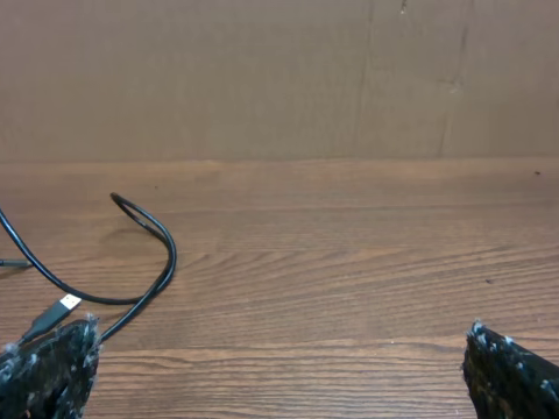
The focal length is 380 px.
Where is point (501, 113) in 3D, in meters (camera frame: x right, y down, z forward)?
(0.360, -0.156, 0.603)

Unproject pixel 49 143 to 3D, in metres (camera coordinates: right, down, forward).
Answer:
(-0.364, -0.104, 0.601)

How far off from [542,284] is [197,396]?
1.087ft

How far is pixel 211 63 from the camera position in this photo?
55.1 cm

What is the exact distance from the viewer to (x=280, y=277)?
0.370m

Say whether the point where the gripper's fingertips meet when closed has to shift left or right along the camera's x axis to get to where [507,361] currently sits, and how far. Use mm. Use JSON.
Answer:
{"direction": "right", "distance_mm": 47}

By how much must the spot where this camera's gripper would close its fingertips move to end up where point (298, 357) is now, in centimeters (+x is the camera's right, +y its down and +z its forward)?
(1.4, 8.0, 19.4)

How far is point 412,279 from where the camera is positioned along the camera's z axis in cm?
36.6

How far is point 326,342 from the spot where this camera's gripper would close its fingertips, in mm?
221

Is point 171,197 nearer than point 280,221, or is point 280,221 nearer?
point 280,221

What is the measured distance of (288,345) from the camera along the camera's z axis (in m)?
0.300

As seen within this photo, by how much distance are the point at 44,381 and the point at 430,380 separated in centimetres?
26.6

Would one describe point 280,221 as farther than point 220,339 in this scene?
Yes

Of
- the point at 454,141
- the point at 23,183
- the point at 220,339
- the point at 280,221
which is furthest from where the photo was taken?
the point at 454,141

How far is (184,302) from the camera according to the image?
34.0cm

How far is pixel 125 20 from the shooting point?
521 mm

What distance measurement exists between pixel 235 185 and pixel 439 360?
34.7 centimetres

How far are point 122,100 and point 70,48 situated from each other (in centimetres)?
9.4

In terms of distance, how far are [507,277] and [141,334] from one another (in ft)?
1.130

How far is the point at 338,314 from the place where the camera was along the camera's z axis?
12.87 inches

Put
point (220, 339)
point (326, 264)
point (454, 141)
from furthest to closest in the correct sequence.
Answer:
1. point (454, 141)
2. point (326, 264)
3. point (220, 339)

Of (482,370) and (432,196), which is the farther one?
(432,196)

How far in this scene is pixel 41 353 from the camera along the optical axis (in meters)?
0.075

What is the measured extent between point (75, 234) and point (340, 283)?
0.302 metres

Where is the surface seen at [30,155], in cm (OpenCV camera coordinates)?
(-39.8, -8.7, 60.8)

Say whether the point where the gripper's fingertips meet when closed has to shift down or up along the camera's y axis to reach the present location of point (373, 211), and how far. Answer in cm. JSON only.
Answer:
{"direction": "up", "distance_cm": 3.2}

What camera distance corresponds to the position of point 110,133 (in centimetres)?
59.6
